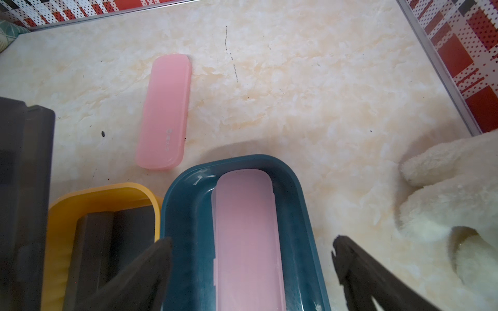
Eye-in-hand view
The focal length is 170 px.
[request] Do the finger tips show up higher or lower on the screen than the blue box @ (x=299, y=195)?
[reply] lower
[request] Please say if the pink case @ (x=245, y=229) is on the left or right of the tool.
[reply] left
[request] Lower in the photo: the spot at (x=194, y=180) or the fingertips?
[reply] the fingertips
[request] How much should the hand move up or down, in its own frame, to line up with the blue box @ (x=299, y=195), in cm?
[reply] down by 4.3
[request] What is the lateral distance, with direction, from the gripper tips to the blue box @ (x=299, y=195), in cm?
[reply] right by 5.2
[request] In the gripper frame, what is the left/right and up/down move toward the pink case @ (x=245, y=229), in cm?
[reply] left by 1.1 and down by 8.9
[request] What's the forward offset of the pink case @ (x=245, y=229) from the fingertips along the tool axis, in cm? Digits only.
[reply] 9.4
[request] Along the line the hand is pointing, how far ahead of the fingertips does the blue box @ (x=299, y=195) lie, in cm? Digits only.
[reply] 10.0
